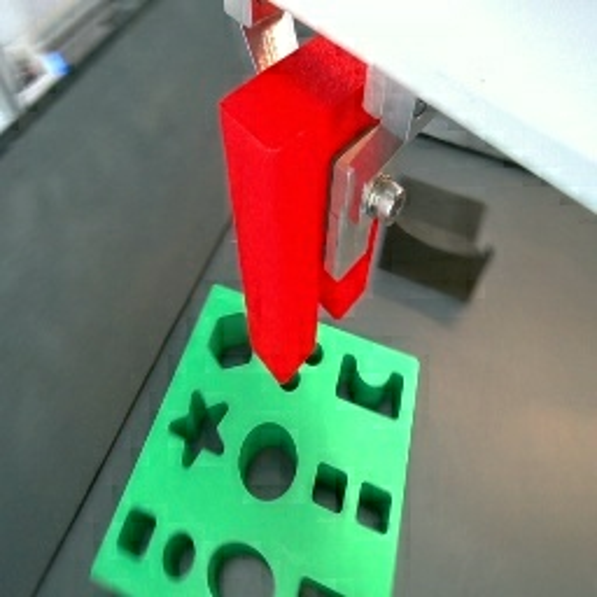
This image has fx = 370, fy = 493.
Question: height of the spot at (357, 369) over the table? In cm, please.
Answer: 5.0

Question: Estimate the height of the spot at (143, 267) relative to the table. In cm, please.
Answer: 5.4

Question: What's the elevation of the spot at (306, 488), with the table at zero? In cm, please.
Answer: 5.0

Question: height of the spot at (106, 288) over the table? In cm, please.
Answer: 6.8

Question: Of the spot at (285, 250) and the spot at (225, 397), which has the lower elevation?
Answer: spot at (225, 397)

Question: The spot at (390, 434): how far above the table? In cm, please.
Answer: 4.9

